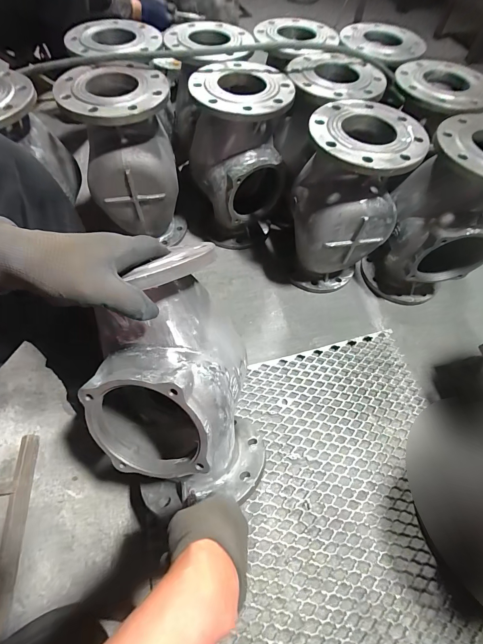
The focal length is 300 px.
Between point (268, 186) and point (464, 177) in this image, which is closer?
point (464, 177)

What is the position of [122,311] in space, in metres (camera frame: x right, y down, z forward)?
(-0.113, -0.010, 0.281)

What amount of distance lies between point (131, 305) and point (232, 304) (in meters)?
0.506

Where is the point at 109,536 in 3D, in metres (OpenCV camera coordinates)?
(-0.235, 0.383, 0.535)

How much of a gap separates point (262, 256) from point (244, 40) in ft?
1.679

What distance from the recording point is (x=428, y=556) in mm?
548

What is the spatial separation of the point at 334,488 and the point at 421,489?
0.589ft

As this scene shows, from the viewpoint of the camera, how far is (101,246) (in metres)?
0.277

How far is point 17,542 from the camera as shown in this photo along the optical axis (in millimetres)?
506

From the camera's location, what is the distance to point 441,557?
1.781 ft

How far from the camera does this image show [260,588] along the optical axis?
51.1 centimetres

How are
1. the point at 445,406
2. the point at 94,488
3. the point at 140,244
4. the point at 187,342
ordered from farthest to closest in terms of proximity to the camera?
the point at 445,406
the point at 94,488
the point at 187,342
the point at 140,244

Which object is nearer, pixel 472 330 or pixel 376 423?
pixel 376 423

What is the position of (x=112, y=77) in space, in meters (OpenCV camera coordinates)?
(-0.257, -0.490, 0.592)

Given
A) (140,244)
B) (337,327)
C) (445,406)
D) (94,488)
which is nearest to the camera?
(140,244)

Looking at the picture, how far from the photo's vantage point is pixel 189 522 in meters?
0.310

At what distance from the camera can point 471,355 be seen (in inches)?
28.80

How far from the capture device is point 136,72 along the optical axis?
60.0 cm

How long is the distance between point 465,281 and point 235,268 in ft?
2.066

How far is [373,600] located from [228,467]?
0.341 meters

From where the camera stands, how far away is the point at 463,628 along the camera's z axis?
1.638 ft

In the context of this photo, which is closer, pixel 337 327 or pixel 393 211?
pixel 393 211

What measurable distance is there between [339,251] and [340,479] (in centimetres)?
46.9
